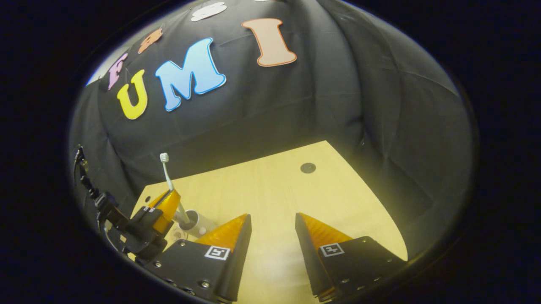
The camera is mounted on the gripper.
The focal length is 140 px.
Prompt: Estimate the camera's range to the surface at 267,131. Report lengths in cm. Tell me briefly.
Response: Estimated at 56.8 cm.

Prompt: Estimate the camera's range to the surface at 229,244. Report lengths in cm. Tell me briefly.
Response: Estimated at 8.3 cm.

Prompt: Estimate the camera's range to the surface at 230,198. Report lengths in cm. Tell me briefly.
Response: Estimated at 44.4 cm.

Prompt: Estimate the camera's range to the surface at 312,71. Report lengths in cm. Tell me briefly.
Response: Estimated at 42.3 cm.

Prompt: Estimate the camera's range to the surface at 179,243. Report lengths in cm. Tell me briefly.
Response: Estimated at 6.5 cm.

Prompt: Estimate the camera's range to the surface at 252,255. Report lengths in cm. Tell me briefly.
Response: Estimated at 26.5 cm.

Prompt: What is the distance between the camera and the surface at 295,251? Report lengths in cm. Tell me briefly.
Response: Close to 25.8 cm.

